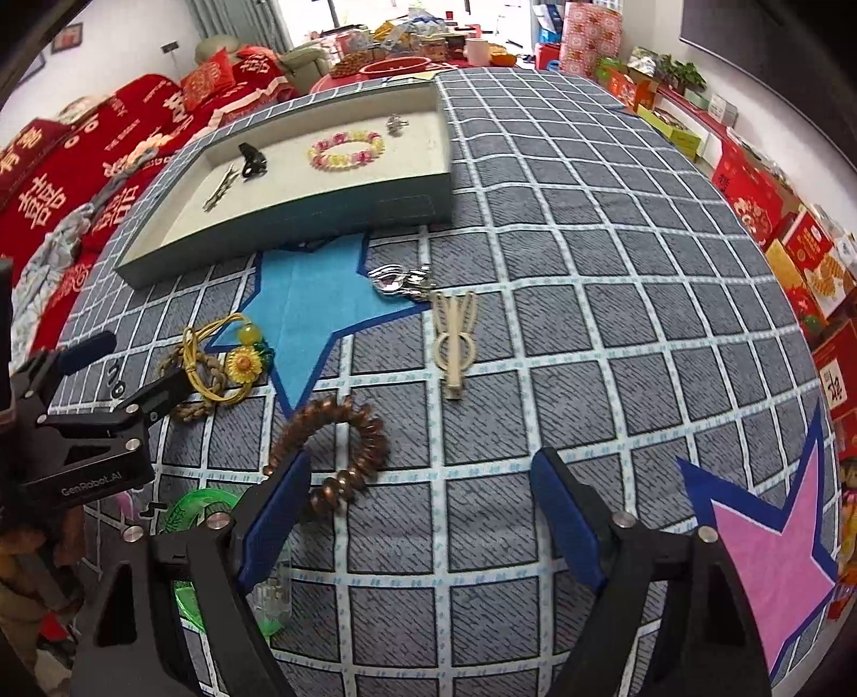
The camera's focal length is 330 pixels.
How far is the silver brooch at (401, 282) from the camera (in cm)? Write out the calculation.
Actual size ≈ 3.1 cm
Endpoints: (372, 282), (433, 283)
Apparent size = √((433 − 372)² + (283 − 282)²) = 61 px
Distance = focal length × actual size / apparent size = 330 × 3.1 / 61 = 16.8 cm
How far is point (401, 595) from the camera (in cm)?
10.4
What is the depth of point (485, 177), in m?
0.201
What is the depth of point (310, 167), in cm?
23.6
